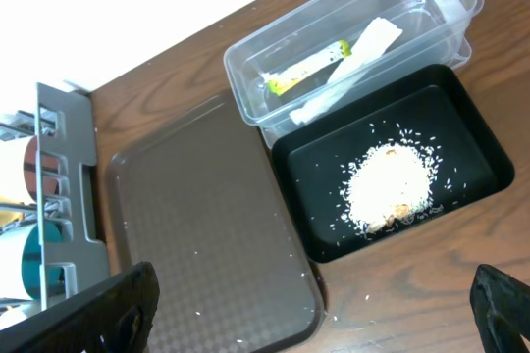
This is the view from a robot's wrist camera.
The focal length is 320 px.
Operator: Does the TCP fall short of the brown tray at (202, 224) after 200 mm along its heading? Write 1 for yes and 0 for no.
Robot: 1
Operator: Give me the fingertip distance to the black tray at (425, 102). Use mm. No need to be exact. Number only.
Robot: 415
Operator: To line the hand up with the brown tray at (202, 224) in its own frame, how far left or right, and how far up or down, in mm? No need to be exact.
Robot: 173 to the left and 209 down
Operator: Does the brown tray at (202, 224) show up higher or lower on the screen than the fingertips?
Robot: higher
